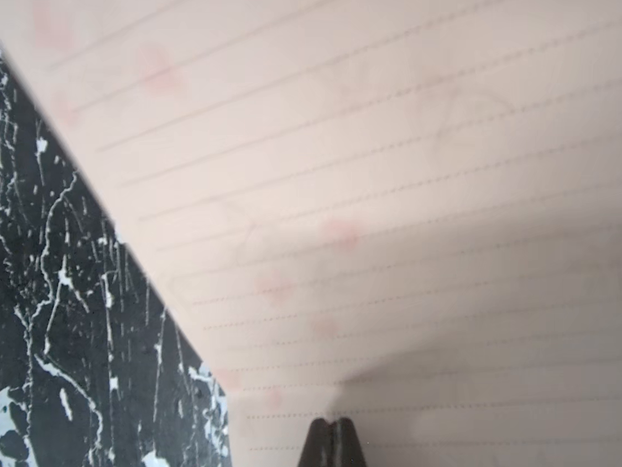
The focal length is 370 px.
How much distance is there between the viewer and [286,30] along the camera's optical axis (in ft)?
0.280

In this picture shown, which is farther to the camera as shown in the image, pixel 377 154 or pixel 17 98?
pixel 17 98

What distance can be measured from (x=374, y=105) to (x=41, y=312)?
143 millimetres

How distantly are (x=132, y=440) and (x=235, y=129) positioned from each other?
0.344 ft

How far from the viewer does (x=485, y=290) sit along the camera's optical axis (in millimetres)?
86

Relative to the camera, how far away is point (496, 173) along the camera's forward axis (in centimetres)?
7.9

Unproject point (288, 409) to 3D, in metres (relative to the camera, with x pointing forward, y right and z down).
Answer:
(0.109, -0.006, 0.047)

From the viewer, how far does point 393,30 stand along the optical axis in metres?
0.078

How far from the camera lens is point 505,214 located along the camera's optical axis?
8.1 cm

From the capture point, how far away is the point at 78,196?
137 millimetres

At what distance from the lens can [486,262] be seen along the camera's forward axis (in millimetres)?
85

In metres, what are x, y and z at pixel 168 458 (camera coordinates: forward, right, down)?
(0.126, -0.046, 0.068)

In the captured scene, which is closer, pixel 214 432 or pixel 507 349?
pixel 507 349

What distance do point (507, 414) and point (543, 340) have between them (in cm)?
1.9

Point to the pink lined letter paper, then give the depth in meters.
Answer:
(451, 146), 0.080 meters

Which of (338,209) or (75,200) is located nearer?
(338,209)

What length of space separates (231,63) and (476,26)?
0.057 m

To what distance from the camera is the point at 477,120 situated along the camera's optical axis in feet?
0.254
